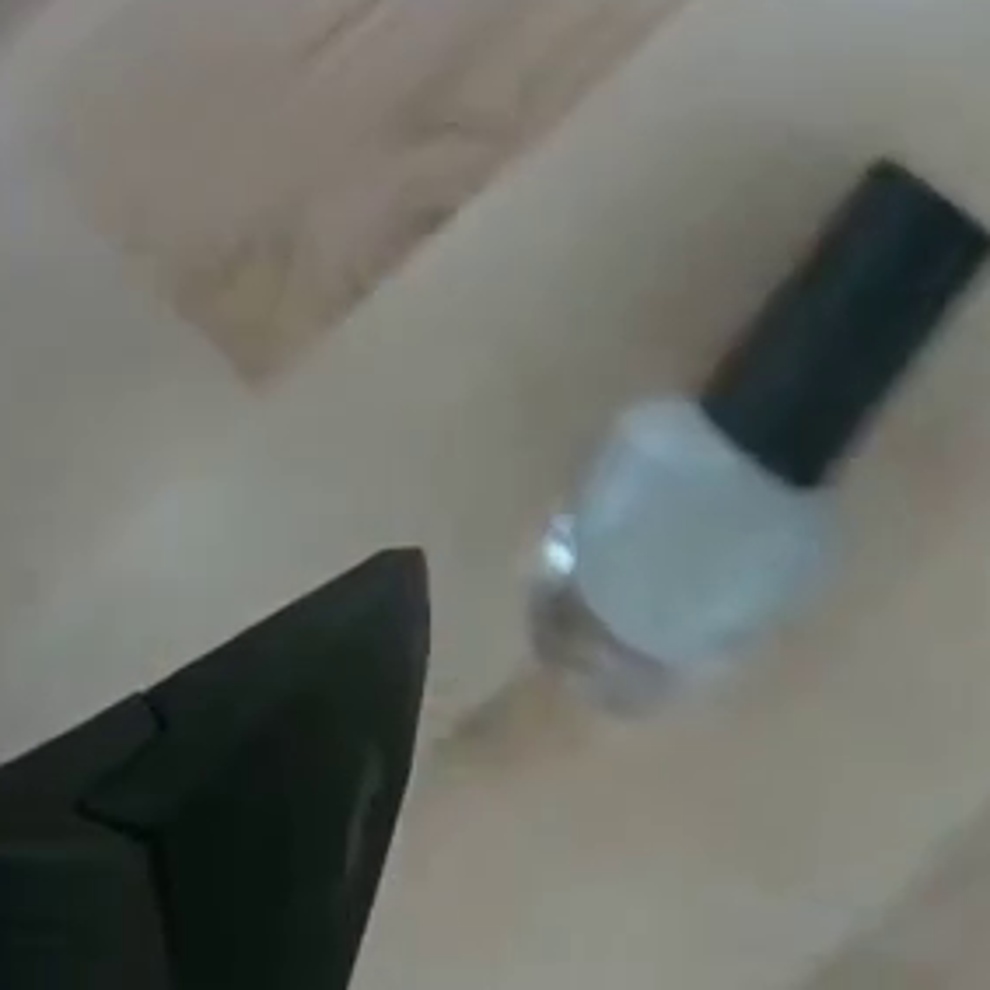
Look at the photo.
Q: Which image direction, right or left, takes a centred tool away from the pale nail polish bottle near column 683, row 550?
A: Left
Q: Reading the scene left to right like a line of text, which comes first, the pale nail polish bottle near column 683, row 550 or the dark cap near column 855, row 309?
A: The pale nail polish bottle
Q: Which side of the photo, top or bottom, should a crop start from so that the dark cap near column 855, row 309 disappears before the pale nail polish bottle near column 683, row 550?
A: Top
